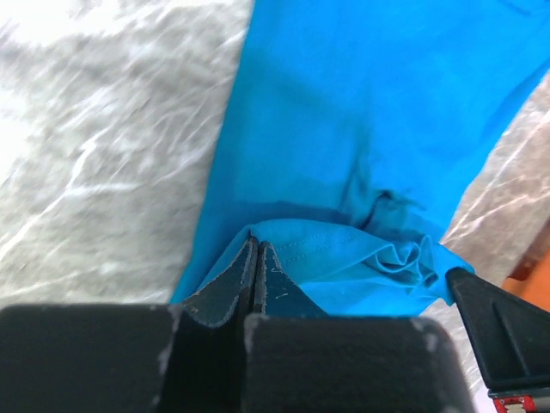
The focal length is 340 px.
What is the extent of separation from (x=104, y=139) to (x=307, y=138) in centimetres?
10.4

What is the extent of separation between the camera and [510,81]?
0.24 metres

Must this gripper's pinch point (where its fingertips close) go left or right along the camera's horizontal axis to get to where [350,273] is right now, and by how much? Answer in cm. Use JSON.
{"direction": "right", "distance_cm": 5.9}

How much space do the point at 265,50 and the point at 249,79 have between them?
0.60 inches

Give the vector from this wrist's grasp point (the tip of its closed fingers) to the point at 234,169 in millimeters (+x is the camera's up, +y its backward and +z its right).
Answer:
(39, -31, -15)

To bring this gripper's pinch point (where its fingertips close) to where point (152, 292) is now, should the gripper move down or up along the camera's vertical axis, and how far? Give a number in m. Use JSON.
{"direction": "down", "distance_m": 0.030}

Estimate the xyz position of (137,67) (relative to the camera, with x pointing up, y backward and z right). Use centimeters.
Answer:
(5.9, -14.0, -5.7)

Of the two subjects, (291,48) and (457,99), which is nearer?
(291,48)

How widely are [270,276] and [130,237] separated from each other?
10.0cm

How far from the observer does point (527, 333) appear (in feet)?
0.69

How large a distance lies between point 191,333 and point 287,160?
158 mm

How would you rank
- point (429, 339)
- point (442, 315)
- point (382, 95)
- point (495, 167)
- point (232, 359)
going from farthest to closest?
point (442, 315)
point (495, 167)
point (382, 95)
point (232, 359)
point (429, 339)

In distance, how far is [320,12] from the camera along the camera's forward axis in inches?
6.45

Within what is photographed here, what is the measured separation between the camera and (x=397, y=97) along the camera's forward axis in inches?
8.15

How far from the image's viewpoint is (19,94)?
126mm

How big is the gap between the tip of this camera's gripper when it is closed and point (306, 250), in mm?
62

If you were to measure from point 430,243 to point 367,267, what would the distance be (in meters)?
0.06

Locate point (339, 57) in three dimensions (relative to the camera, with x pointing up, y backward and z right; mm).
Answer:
(80, -178, 35)

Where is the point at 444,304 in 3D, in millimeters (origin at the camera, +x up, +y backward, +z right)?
(-108, -378, 194)

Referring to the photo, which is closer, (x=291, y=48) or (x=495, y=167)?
(x=291, y=48)

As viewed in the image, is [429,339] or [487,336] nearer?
[429,339]

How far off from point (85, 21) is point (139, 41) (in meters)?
0.02

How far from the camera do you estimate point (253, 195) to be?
192mm

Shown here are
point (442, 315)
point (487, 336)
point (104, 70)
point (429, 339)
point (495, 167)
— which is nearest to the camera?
point (429, 339)

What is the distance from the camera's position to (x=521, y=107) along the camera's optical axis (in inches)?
10.23

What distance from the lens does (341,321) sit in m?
0.03

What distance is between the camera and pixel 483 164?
0.28 m
